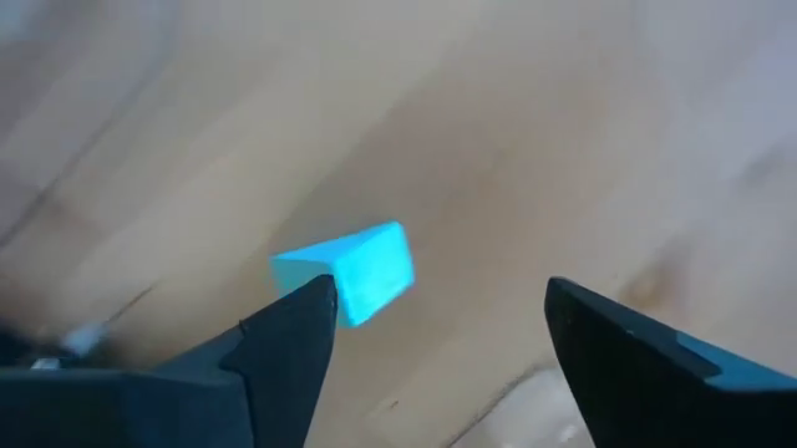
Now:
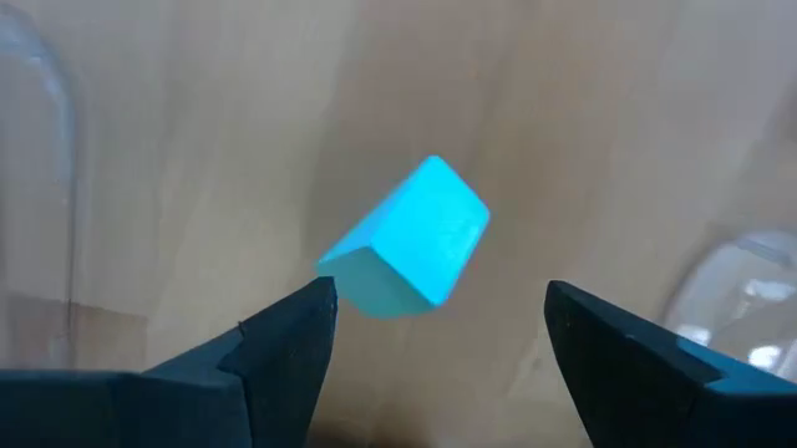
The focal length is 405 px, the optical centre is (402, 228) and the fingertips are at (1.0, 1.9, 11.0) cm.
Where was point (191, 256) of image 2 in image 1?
[175, 207]
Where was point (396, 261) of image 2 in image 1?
[339, 286]
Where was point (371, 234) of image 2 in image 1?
[332, 259]
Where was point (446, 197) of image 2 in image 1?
[390, 255]
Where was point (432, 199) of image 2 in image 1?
[381, 253]
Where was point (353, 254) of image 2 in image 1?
[313, 264]
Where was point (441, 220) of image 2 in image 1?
[379, 271]
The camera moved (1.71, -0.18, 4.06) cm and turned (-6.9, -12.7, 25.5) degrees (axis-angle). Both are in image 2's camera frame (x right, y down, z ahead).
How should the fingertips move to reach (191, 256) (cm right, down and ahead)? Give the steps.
In image 1: (175, 207)
Lens distortion: small
Corrected for the turn = (175, 207) rotated by (6.9, 12.7, -25.5) degrees = (281, 236)
Disparity in x = 281 - 191 = 90 px
Pixels from centre = 281 - 402 = -121 px
Depth = (focal length × move right - pixels from centre × move ahead) / disparity = (405 × 1.71 - (-121) × 4.06) / 90 = (692.55 - (-491.26)) / 90 = 1183.81 / 90 = 13.2 cm
Right of the camera = (x - centre x) × depth / focal length = (191 - 402) × 13.2 / 405 = -6.9 cm
Down from the camera = (y - centre y) × depth / focal length = (256 - 228) × 13.2 / 405 = 0.9 cm
Offset = (right, down, depth) - fingertips = (-6.9, 0.9, 13.2) - (1.0, 1.9, 11.0) = (-7.9, -1.0, 2.2) cm
Between the fingers? no
